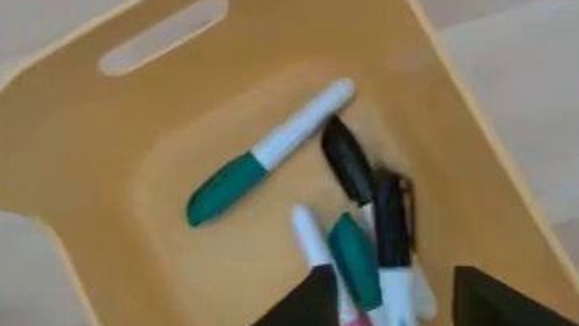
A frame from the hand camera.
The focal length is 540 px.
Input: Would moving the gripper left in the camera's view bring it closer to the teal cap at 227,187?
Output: yes
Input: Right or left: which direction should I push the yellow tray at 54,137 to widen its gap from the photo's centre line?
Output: left
